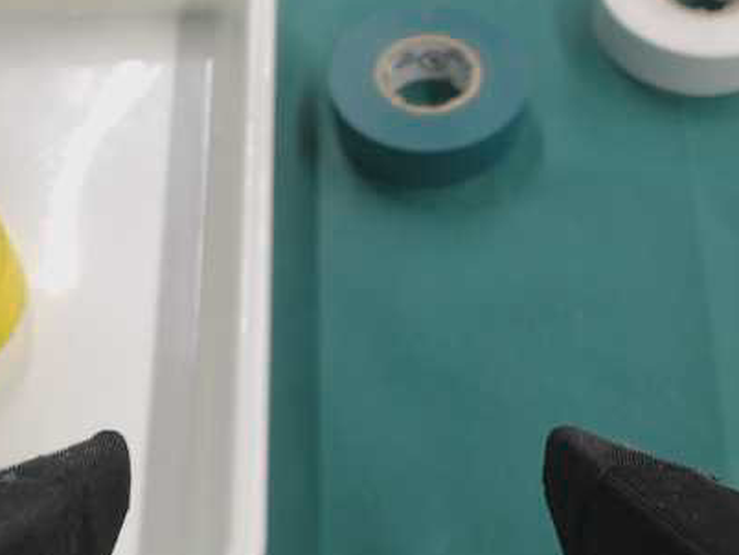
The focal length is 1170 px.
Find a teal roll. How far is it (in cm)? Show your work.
Position in the image: (429, 90)
Edges: (333, 98), (526, 98)
Size in pixels = 526 - 333 = 193 px
Physical size ≈ 6.7 cm
Depth = focal length · physical size / size in pixels = 1170 · 6.7 / 193 = 40.6 cm
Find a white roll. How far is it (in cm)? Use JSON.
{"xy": [686, 35], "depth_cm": 41.3}
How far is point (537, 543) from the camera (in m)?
0.344
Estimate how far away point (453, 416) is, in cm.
36.5
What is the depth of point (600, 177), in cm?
40.9
